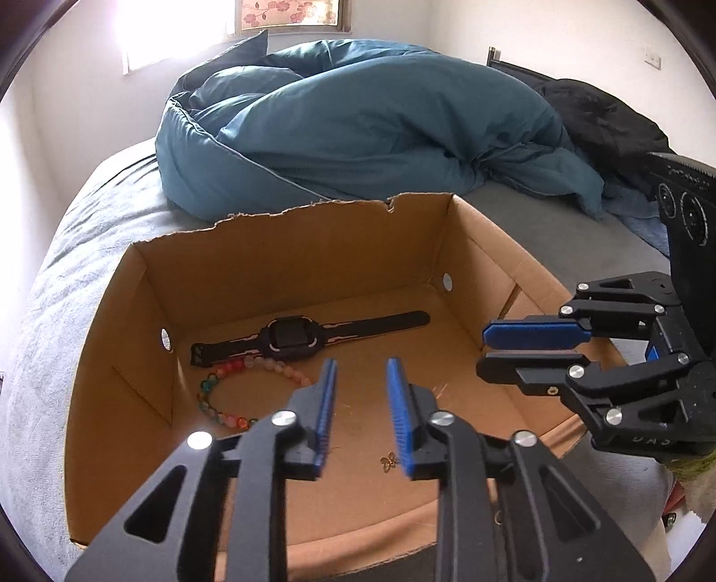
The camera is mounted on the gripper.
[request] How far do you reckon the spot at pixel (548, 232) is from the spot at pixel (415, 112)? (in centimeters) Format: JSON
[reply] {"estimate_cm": 34.1}
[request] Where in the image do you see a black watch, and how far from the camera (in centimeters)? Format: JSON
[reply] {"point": [291, 336], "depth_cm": 23.2}
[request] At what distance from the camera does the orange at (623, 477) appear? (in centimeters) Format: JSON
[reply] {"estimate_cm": null}
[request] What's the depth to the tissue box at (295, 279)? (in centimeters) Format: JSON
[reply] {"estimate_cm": null}
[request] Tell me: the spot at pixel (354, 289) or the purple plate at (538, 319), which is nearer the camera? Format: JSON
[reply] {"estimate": null}
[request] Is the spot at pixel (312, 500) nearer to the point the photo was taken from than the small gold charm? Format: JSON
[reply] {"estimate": true}
